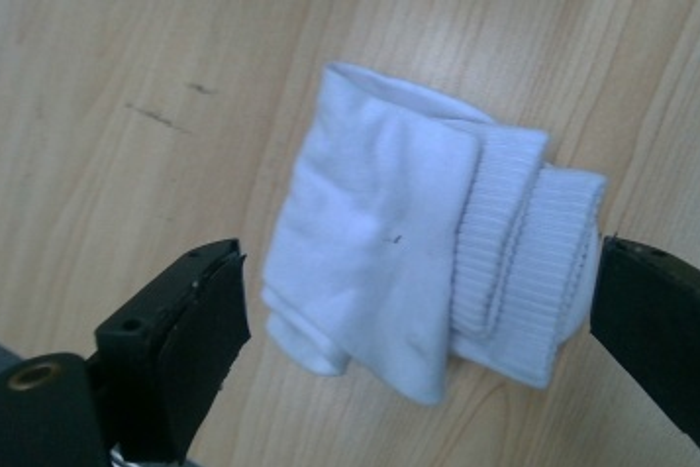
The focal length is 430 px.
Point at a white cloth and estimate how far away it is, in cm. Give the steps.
Location: (432, 259)
Endpoints: (394, 387), (480, 111)
Size in pixels = √((480 - 394)² + (387 - 111)²) = 289 px
Physical size ≈ 10.1 cm
Depth = focal length · physical size / size in pixels = 430 · 10.1 / 289 = 15.0 cm
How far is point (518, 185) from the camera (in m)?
0.14
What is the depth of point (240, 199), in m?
0.19
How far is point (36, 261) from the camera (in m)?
0.23
